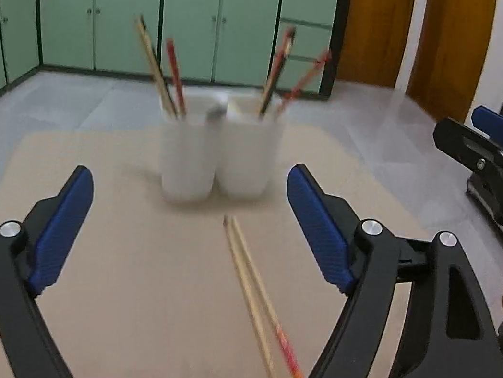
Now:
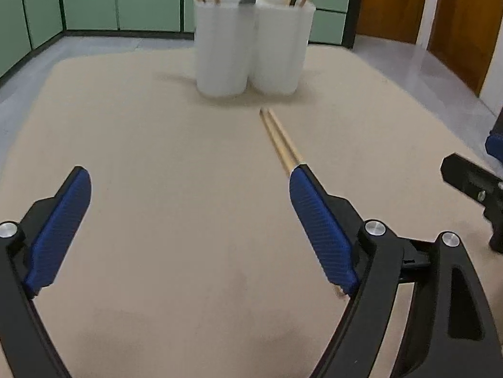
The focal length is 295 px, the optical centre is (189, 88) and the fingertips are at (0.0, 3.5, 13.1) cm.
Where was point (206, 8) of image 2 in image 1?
[172, 124]
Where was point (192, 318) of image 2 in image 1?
out of view
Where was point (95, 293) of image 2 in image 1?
out of view
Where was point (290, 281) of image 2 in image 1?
out of view
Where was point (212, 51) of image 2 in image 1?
[177, 161]
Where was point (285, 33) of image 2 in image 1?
[255, 145]
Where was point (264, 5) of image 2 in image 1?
[234, 116]
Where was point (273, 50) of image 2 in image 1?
[240, 158]
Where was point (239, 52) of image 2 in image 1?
[205, 163]
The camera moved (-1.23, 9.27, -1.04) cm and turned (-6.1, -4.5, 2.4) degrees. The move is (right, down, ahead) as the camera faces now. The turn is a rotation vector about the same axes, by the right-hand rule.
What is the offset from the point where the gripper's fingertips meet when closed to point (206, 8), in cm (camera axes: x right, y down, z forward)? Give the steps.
Same point in image 1: (172, 124)
Lens distortion: small
Without the rotation = (172, 124) rotated by (6.1, 4.5, -2.4) degrees = (196, 93)
Disparity in y = 93 − 8 = 85 px
Pixels from centre = 93 − 88 = 5 px
Depth = (focal length × move down − pixels from centre × move ahead) ÷ disparity = (295 × 9.27 − 5 × (-1.04)) ÷ 85 = (2734.65 − (-5.2)) ÷ 85 = 2739.85 ÷ 85 = 32.2 cm
Right of the camera ≈ 1.9 cm
Down from the camera ≈ -8.9 cm
Offset = (right, down, depth) − fingertips = (1.9, -8.9, 32.2) − (0.0, 3.5, 13.1) = (1.9, -12.4, 19.1) cm
Between the fingers? no
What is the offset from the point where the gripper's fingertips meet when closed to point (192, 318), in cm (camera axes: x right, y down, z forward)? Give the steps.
Same point in image 1: out of view, so can't triangulate
Depth ≈ 14.6 cm
Right of the camera ≈ 0.1 cm
Down from the camera ≈ 14.6 cm
Offset = (right, down, depth) − fingertips = (0.1, 14.6, 14.6) − (0.0, 3.5, 13.1) = (0.1, 11.1, 1.5) cm
Between the fingers? no
